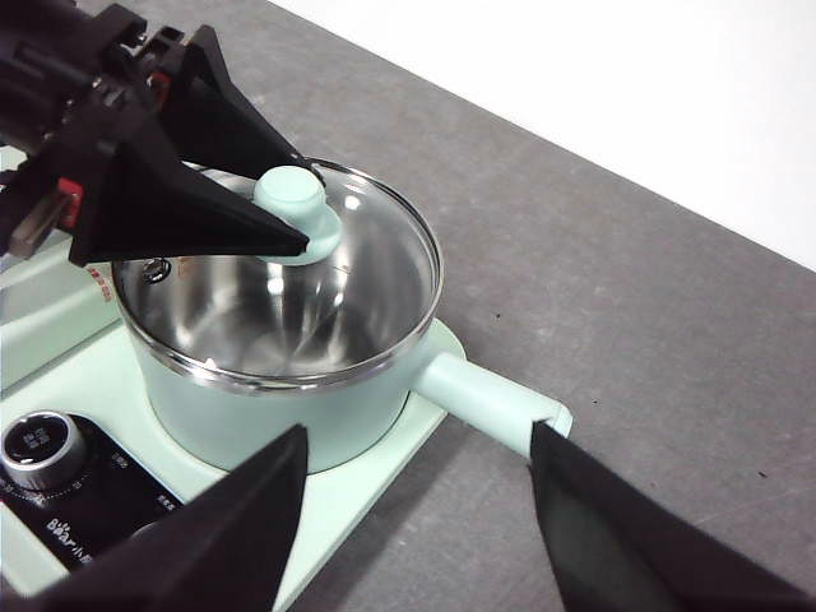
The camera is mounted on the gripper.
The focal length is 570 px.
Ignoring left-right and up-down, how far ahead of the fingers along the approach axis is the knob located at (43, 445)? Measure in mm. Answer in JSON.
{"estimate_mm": 124}
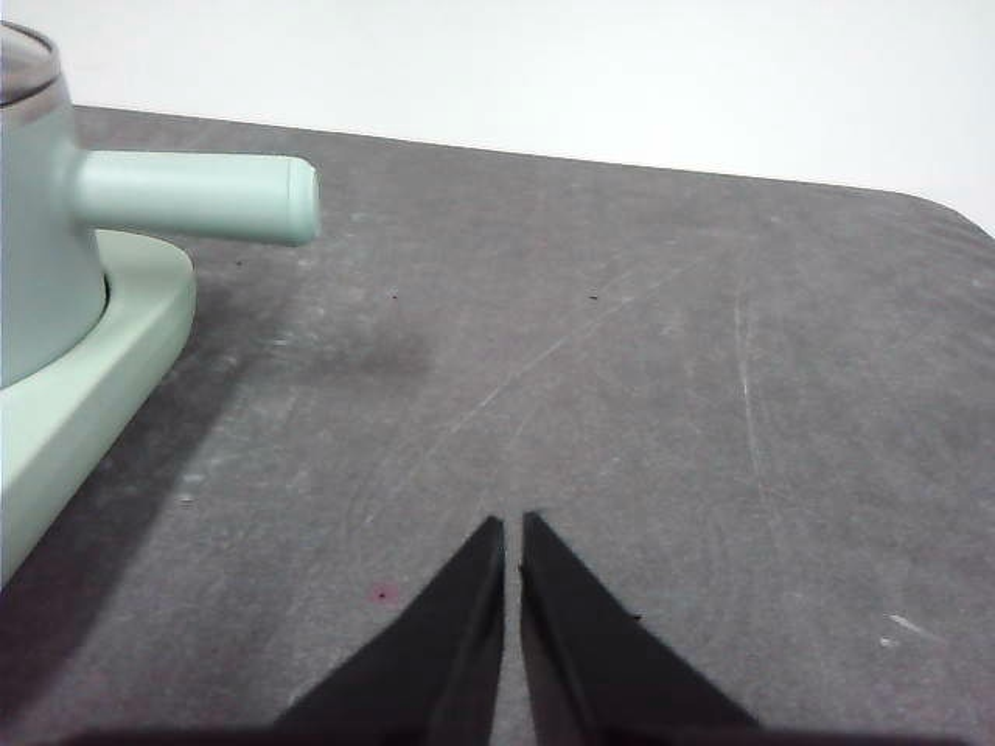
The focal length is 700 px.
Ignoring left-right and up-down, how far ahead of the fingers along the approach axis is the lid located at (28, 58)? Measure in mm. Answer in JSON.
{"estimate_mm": 165}
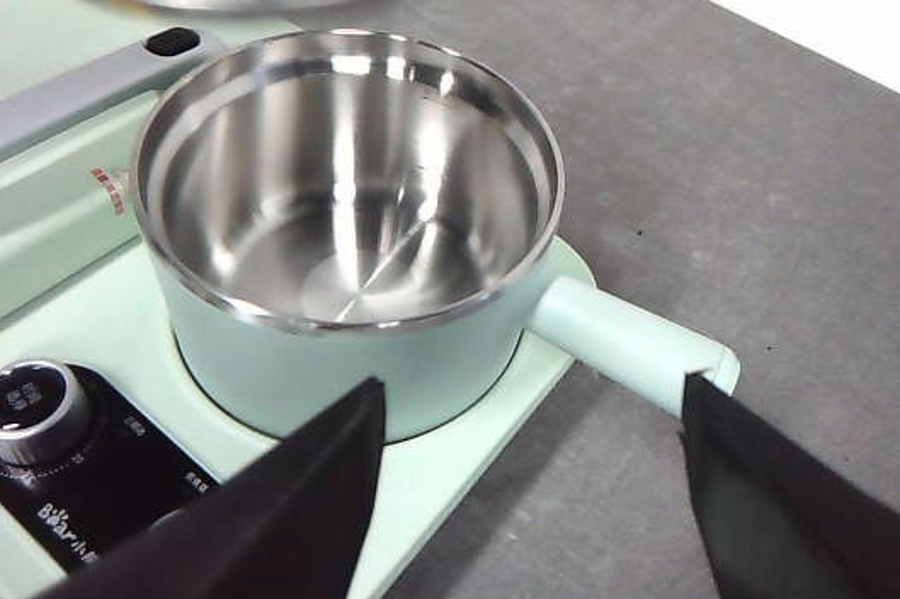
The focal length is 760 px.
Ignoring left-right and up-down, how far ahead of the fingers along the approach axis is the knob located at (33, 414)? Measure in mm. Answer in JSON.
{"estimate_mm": 121}
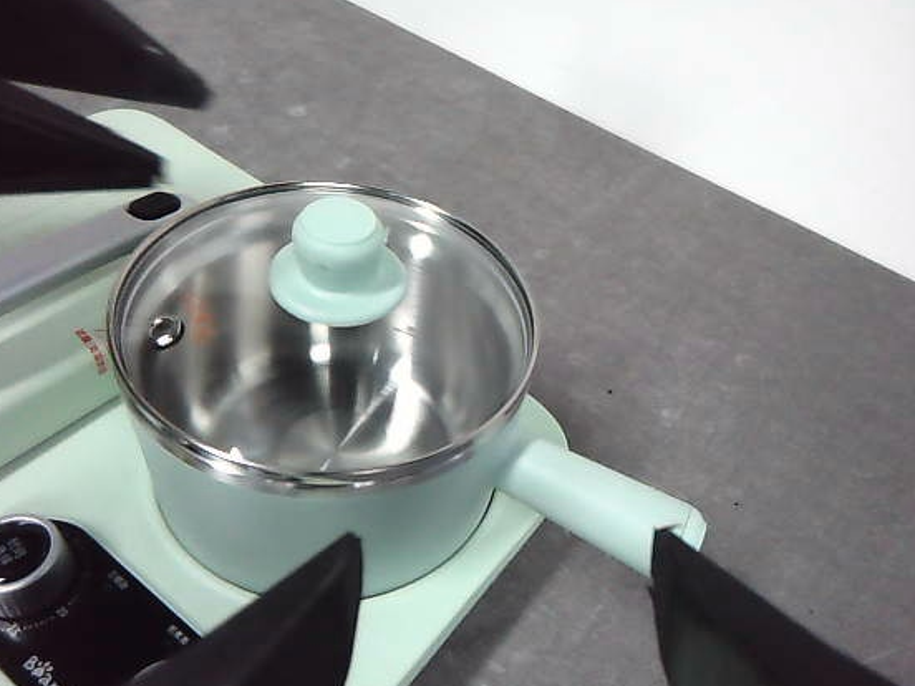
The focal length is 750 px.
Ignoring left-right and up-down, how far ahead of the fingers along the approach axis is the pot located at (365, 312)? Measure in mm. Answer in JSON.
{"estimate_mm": 152}
